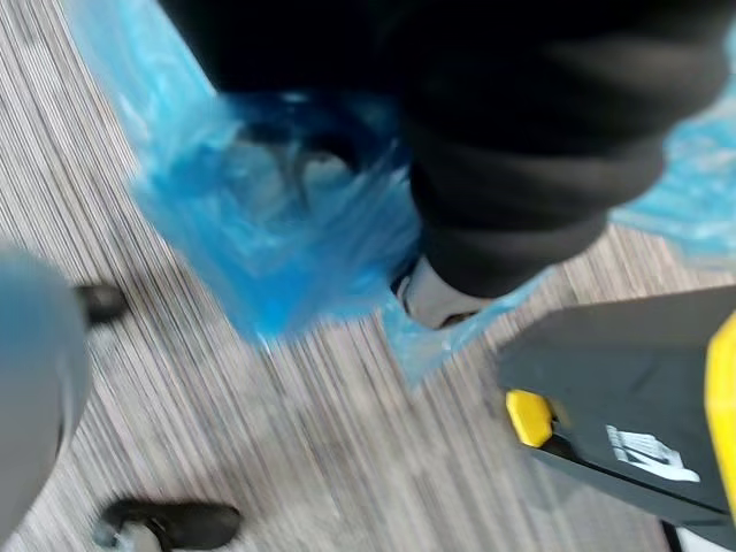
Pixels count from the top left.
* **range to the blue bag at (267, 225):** 97 mm.
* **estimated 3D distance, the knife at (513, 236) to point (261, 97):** Not found.
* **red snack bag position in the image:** No red snack bag in view.
